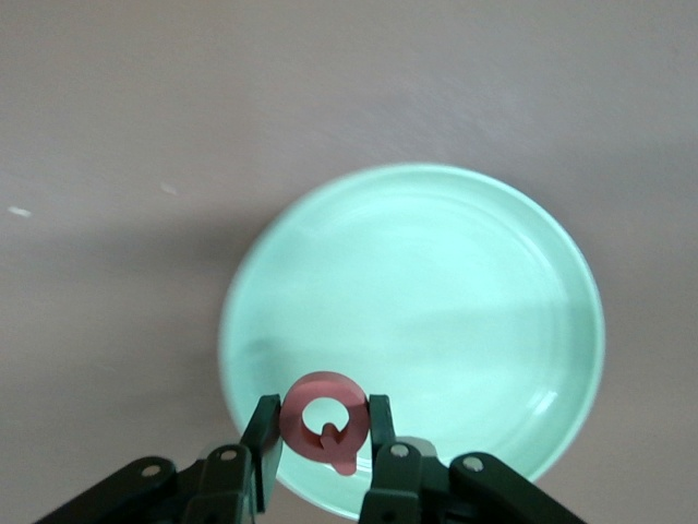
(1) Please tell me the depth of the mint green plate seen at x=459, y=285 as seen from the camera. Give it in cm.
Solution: 23.4 cm
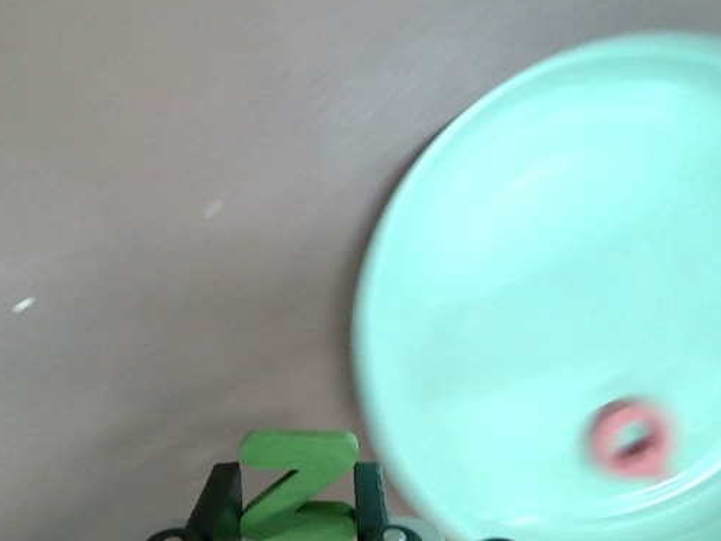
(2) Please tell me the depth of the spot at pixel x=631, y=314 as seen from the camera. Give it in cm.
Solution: 22.6 cm
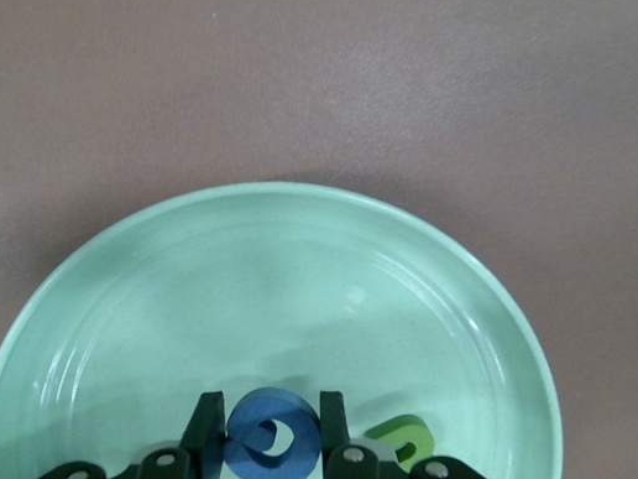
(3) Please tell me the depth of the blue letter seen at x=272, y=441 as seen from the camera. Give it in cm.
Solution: 15.0 cm
